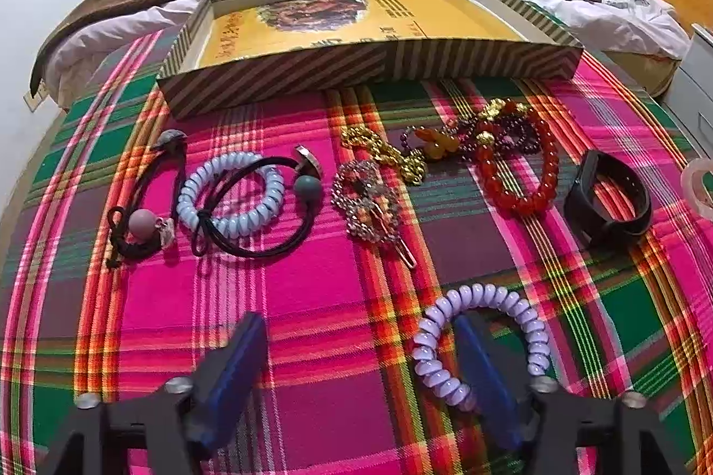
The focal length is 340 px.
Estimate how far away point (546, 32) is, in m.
0.247
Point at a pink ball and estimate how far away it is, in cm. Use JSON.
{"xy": [140, 218], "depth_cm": 13.7}
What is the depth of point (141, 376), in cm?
10.7
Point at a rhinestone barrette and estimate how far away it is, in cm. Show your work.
Location: (370, 204)
Opposite edges: (347, 233), (398, 205)
Apparent size = √((398 - 347)² + (233 - 205)²) = 58 px
Real size ≈ 2.5 cm
Depth = focal length × real size / apparent size = 340 × 2.5 / 58 = 14.7 cm
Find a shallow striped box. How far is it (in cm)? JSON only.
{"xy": [367, 64], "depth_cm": 19.8}
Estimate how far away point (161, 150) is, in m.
0.175
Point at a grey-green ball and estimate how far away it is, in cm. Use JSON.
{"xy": [308, 188], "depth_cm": 15.0}
